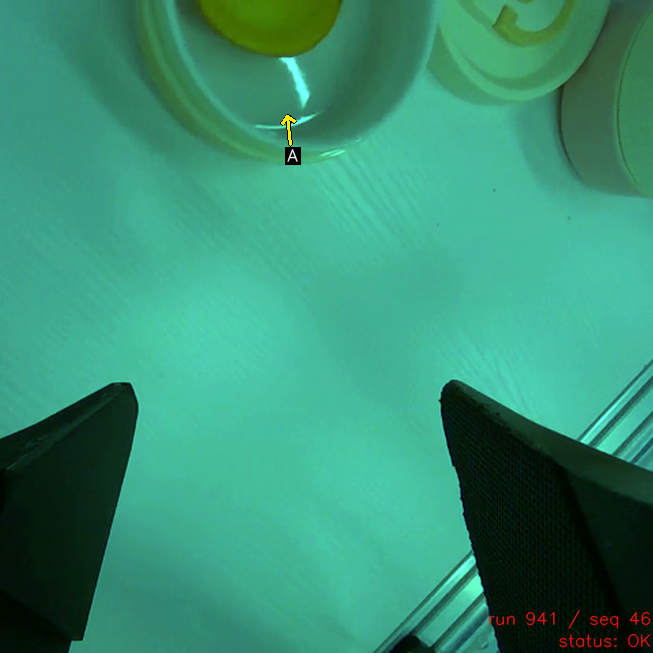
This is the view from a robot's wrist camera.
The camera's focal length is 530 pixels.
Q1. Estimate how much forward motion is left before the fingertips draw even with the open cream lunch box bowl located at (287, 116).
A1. About 16 cm.

